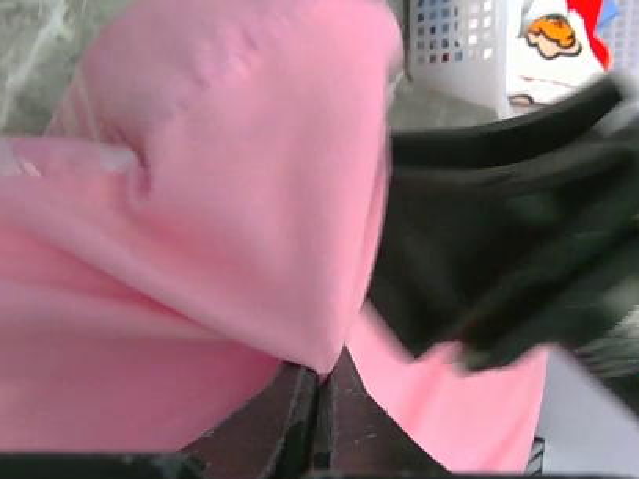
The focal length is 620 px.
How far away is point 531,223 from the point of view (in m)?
0.175

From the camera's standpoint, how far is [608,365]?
0.634 ft

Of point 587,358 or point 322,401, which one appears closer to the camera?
point 322,401

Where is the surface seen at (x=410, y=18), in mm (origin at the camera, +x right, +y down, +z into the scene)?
(72, -174, 493)

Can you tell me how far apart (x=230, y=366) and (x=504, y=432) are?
41.9 centimetres

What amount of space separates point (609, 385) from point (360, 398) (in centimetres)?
13.2

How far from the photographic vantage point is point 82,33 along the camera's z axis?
0.316 metres

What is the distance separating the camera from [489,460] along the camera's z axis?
0.499 metres

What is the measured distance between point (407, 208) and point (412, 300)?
3.1cm

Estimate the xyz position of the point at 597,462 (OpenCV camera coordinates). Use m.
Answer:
(0.378, 0.303, 0.797)

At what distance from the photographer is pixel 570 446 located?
81.9cm

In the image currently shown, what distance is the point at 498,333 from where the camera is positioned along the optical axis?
0.191 metres

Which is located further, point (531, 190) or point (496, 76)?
point (496, 76)

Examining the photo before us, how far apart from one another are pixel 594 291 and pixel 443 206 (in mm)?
51

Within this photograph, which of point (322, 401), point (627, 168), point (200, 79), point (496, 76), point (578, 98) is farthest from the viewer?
point (496, 76)

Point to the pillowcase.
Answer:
[212, 182]

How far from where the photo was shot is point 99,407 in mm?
187

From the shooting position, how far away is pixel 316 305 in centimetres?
14.5
